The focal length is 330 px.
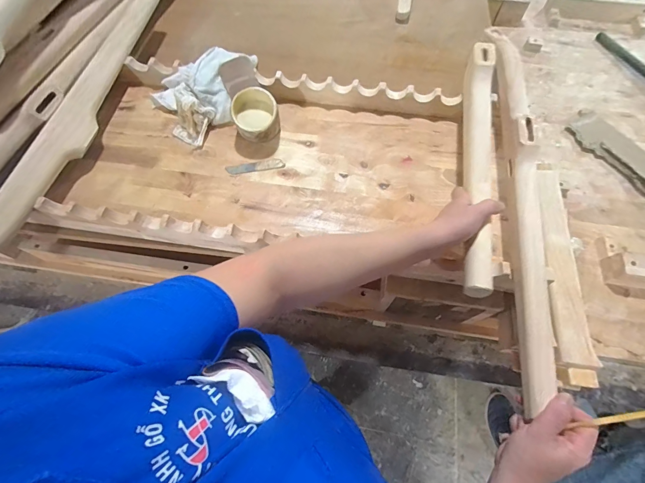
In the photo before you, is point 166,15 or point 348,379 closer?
point 166,15

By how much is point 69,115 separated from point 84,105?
3.1cm

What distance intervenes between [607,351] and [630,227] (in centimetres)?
28.4

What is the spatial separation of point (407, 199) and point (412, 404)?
1026mm

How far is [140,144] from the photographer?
2.047 ft

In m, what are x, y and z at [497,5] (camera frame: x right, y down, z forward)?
(0.501, -0.676, 0.942)

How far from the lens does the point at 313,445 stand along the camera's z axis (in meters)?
0.250

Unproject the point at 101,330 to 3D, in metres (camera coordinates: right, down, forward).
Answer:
(-0.137, 0.055, 0.204)

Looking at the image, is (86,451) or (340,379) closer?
(86,451)

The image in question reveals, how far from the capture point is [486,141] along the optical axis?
1.566 feet

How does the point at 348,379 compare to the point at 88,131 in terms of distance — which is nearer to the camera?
the point at 88,131

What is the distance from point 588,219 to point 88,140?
1.011 meters

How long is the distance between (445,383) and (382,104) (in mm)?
1120

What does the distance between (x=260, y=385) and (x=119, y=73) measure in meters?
0.700

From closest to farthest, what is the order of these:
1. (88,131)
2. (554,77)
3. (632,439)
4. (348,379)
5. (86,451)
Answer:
(86,451)
(88,131)
(632,439)
(554,77)
(348,379)

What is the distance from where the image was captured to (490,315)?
22.17 inches

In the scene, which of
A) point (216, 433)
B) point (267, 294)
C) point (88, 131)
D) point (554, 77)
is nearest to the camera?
point (216, 433)

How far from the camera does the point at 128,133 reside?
644mm

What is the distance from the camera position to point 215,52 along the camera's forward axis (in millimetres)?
611

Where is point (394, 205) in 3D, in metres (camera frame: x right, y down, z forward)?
(0.121, -0.062, 0.556)

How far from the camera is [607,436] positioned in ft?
2.595

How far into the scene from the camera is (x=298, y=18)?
788 millimetres

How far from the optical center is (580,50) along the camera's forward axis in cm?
93.1
